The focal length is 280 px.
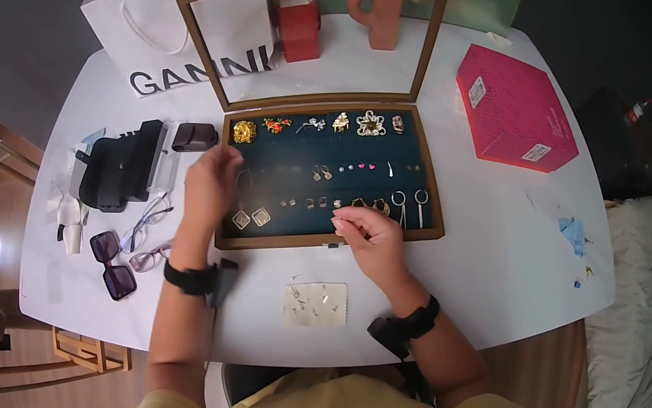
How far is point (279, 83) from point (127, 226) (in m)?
0.411

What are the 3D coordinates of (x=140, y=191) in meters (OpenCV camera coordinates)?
(-0.340, -0.030, 0.431)

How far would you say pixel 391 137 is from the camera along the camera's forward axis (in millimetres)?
471

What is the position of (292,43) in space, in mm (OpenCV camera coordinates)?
(-63, -344, 518)

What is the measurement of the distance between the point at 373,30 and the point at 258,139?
36.5cm

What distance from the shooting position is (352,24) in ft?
1.971

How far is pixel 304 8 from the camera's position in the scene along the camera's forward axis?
1.567 feet

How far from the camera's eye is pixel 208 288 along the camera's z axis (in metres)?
0.340

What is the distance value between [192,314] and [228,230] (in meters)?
0.146

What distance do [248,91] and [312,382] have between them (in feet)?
1.795

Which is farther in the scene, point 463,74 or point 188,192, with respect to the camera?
point 463,74

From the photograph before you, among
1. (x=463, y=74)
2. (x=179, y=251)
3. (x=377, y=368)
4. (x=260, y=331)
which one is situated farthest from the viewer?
(x=463, y=74)

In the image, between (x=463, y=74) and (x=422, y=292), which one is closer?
(x=422, y=292)

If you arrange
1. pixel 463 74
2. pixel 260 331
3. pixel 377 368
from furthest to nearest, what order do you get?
pixel 463 74
pixel 377 368
pixel 260 331

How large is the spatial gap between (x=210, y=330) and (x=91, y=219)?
37.5 cm

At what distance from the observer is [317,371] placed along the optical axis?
1.396 feet

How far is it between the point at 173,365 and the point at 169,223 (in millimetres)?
254

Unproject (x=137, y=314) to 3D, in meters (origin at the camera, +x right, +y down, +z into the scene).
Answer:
(-0.326, 0.188, 0.372)

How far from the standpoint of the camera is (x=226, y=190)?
353 millimetres

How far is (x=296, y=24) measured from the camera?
0.495 metres

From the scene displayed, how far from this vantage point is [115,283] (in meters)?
0.390

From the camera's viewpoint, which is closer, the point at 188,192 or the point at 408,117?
the point at 188,192

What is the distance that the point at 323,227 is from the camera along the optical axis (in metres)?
0.414
